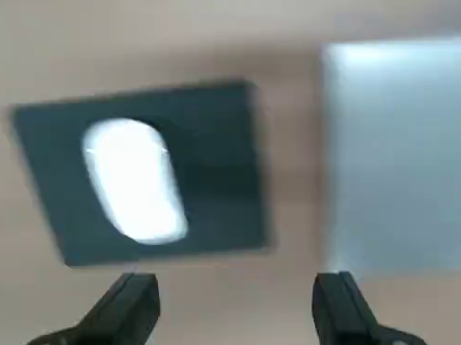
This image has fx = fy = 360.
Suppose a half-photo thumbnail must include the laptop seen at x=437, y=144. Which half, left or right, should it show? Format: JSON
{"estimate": "right"}
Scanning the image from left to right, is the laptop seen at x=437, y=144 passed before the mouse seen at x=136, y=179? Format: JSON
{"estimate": "no"}
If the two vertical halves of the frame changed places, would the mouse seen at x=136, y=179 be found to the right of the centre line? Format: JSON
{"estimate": "yes"}
